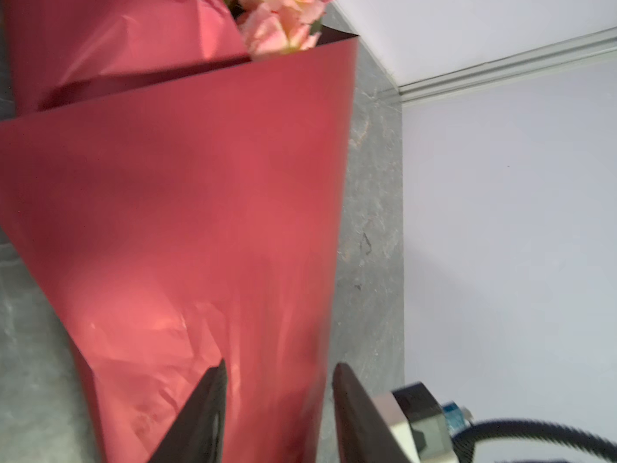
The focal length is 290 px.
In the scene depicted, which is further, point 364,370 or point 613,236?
point 613,236

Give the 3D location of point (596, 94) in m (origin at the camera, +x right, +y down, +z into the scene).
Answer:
(0.507, -0.231, 0.578)

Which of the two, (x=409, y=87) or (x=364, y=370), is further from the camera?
(x=409, y=87)

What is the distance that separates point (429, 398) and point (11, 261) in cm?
24.8

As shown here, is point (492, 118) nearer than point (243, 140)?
No

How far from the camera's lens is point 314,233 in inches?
8.89

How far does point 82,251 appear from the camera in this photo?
0.115m

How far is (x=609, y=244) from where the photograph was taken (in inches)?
23.11

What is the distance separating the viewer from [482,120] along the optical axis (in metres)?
0.660

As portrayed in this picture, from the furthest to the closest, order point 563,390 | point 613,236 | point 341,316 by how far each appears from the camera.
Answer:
point 563,390 > point 613,236 > point 341,316

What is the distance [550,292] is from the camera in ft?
2.066

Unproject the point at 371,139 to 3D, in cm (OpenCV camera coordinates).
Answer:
(10.2, -14.4, 49.5)

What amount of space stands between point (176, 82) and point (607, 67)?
750 millimetres

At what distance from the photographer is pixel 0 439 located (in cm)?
10.9

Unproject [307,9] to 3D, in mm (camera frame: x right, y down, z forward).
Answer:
(-1, -129, 177)

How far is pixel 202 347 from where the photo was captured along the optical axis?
6.36 inches

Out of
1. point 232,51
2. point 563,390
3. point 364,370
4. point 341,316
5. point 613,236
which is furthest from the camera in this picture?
point 563,390

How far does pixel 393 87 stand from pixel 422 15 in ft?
0.483

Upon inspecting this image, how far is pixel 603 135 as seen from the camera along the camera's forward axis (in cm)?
57.9

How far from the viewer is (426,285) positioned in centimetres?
73.2

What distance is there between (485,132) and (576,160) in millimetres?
152

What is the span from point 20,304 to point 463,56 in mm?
730
